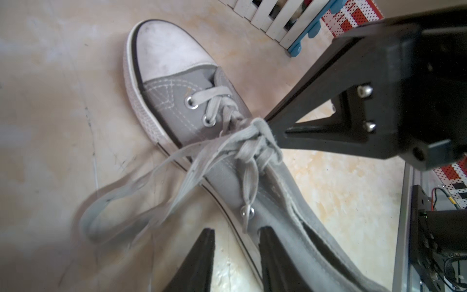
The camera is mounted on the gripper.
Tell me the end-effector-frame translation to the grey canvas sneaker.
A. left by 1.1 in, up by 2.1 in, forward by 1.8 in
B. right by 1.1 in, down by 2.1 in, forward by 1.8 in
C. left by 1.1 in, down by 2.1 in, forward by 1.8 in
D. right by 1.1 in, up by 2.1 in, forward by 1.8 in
A. left by 1.1 in, up by 2.1 in, forward by 1.8 in
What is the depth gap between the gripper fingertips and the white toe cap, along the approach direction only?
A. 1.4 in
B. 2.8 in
B. 2.8 in
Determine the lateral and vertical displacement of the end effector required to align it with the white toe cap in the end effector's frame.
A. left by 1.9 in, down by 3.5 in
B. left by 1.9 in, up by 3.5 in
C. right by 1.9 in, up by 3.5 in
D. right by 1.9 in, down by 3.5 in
B. left by 1.9 in, up by 3.5 in
